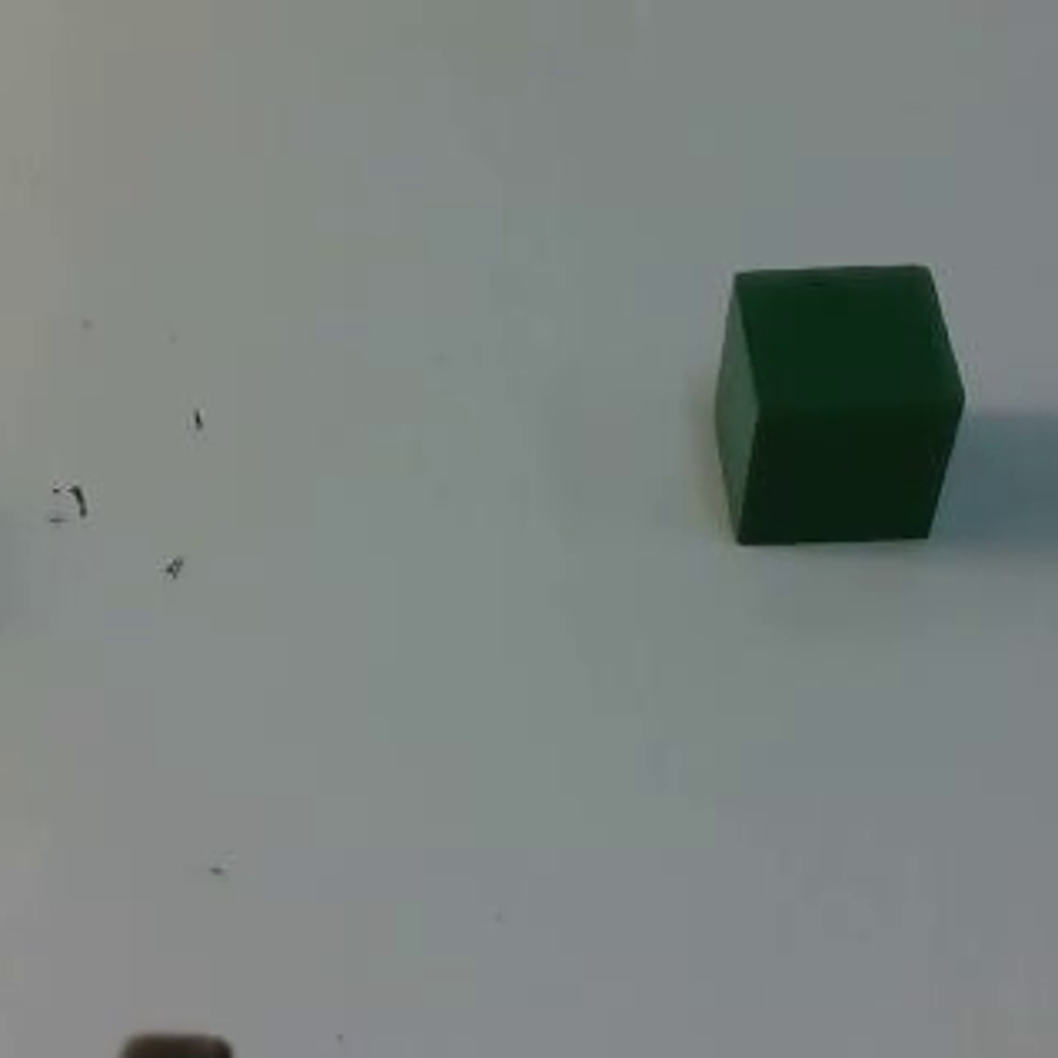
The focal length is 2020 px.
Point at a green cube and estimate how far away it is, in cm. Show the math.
Location: (836, 390)
Endpoints: (835, 271), (844, 541)
Size in pixels = √((844 − 835)² + (541 − 271)²) = 270 px
Real size ≈ 6.7 cm
Depth = focal length × real size / size in pixels = 2020 × 6.7 / 270 = 50.1 cm
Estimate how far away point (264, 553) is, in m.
0.526
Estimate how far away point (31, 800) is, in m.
0.478
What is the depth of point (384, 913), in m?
0.453
